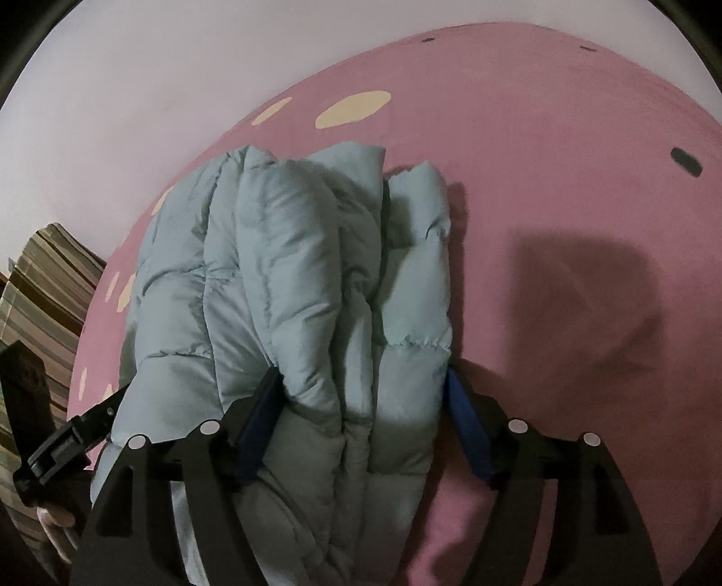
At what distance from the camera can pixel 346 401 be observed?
101 millimetres

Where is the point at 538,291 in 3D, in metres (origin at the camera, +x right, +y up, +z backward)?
(0.075, 0.004, -0.104)

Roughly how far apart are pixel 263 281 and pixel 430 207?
8.5 centimetres

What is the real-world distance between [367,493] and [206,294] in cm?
11.3

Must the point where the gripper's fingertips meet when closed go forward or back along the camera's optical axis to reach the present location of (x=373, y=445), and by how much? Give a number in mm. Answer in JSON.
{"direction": "back", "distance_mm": 32}

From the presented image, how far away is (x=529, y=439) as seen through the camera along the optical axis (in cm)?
6.3

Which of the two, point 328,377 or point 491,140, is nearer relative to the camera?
point 328,377

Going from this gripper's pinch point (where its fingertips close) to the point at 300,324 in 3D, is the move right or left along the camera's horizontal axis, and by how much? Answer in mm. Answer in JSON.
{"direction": "left", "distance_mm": 25}

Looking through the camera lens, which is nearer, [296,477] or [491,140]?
[296,477]

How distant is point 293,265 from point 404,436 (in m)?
0.077

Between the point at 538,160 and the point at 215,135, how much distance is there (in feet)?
2.751

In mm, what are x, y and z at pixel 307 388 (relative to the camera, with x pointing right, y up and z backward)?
(-21, -32, -95)

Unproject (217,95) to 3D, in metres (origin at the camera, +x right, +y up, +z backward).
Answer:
(-0.413, 0.573, -0.516)

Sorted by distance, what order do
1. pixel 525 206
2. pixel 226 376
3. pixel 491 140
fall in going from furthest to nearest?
1. pixel 491 140
2. pixel 525 206
3. pixel 226 376

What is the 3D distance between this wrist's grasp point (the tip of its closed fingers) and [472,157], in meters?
0.153

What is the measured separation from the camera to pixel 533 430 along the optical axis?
0.066m

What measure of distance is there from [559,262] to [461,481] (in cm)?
10.5

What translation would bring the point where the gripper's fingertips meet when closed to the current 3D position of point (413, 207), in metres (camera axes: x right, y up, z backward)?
(0.022, 0.084, -0.003)

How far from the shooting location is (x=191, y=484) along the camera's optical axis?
4.5 centimetres

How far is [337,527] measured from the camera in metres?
0.081

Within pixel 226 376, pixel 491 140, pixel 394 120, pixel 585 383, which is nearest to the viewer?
pixel 585 383

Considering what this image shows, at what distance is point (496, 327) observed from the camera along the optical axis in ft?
0.348

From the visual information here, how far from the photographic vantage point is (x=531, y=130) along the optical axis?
0.486 feet

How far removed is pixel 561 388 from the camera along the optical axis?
3.29 inches

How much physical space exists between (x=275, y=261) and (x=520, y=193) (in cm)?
13.3

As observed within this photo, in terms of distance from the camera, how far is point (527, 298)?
0.344 ft

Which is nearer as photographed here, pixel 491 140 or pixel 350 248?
pixel 350 248
